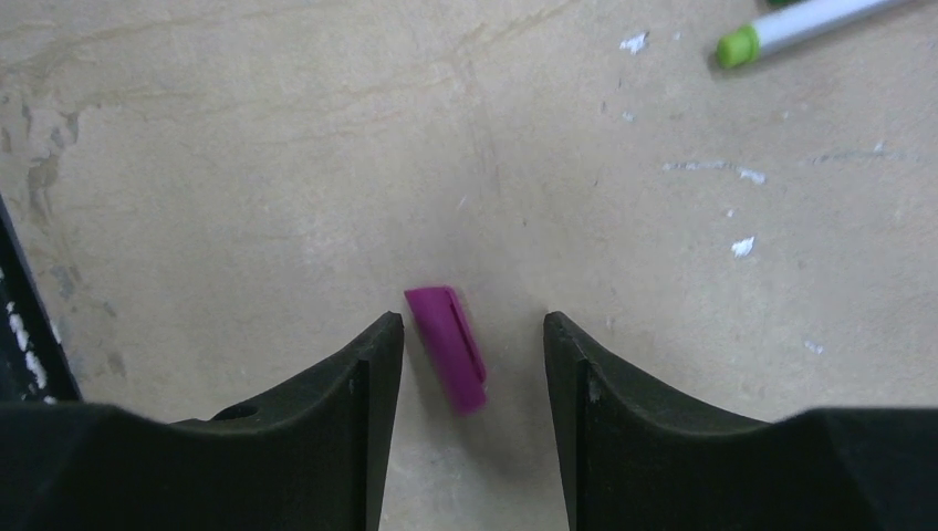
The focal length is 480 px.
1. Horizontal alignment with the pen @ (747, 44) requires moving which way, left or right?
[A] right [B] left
A
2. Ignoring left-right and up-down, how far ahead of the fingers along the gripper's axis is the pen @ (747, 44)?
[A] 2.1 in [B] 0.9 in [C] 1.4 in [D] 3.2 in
A
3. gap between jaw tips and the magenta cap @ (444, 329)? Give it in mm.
9 mm
